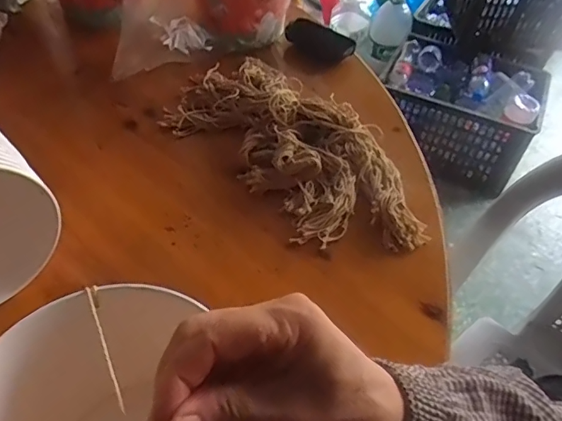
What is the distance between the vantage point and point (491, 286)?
140.3 centimetres

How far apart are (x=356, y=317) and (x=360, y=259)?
6.1 centimetres

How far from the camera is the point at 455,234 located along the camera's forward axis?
1.523 meters

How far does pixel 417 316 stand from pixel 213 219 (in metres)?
0.229

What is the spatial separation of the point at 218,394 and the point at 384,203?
351mm

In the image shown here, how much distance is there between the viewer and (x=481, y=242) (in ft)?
2.541

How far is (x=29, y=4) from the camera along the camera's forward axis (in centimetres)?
78.3

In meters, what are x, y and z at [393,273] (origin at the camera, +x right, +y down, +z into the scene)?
(0.113, 0.063, 0.477)

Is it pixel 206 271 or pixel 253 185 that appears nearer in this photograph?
pixel 206 271

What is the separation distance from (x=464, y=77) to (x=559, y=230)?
575mm

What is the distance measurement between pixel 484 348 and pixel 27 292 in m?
0.713

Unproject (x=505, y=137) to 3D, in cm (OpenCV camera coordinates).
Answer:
(65.6, -21.4, 139.3)

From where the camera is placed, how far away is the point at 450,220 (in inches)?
60.45

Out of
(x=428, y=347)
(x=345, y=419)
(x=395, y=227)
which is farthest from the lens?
(x=395, y=227)

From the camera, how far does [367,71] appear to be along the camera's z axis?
71.2 cm

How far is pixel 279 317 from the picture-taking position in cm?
20.7

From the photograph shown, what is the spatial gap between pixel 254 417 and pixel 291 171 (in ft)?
1.172

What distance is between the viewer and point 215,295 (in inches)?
18.11

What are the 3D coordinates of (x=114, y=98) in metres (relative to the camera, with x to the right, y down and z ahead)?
(-0.222, -0.149, 0.636)

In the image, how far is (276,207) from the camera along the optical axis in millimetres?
520

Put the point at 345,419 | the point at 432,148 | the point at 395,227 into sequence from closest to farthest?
the point at 345,419
the point at 395,227
the point at 432,148

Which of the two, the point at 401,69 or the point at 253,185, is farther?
the point at 401,69
